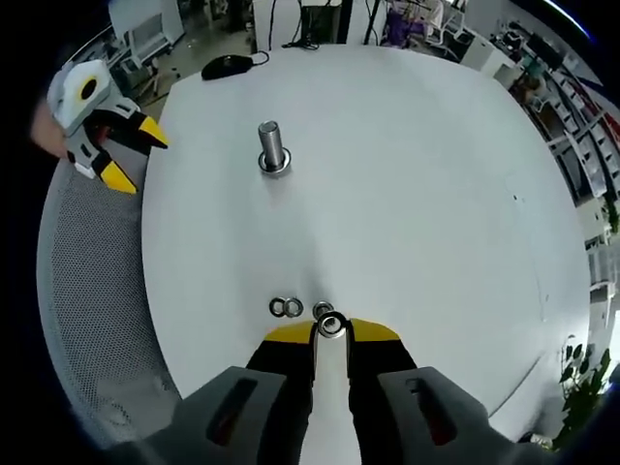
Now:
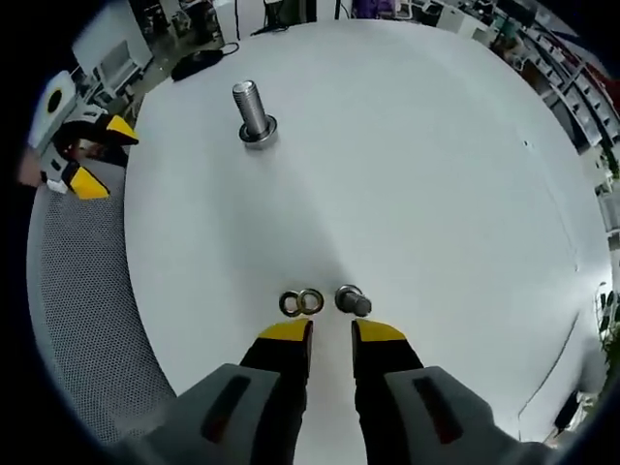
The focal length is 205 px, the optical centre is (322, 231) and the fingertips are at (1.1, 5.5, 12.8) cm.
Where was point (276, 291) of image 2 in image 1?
[267, 295]
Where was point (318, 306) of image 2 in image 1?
[298, 312]
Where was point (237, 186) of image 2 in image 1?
[250, 206]
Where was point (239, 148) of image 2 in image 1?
[256, 171]
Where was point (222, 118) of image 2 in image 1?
[243, 136]
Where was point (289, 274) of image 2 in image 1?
[280, 285]
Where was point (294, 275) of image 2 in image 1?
[284, 286]
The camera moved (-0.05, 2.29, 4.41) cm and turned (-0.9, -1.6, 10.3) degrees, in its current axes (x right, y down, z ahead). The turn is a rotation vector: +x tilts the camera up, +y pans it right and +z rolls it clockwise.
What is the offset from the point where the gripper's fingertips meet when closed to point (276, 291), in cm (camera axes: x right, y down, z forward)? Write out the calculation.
In image 1: (267, 295)
Lens distortion: too large to triangulate
Depth by eye: about 14.5 cm
Right of the camera: about -3.5 cm
Down from the camera: about 4.4 cm
Offset = (right, down, depth) - fingertips = (-3.5, 4.4, 14.5) - (1.1, 5.5, 12.8) = (-4.6, -1.1, 1.7) cm
Between the fingers? no
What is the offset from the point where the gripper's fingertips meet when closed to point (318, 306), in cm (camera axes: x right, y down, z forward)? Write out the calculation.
In image 1: (298, 312)
Lens distortion: small
Corrected for the turn = (298, 312) rotated by (0.9, 1.6, -10.3) degrees = (318, 311)
Parallax in y = 311 - 306 = 5 px, too small to triangulate
Depth by eye: about 14.0 cm
Right of the camera: about -0.3 cm
Down from the camera: about 5.3 cm
Offset = (right, down, depth) - fingertips = (-0.3, 5.3, 14.0) - (1.1, 5.5, 12.8) = (-1.4, -0.2, 1.2) cm
Between the fingers? maybe
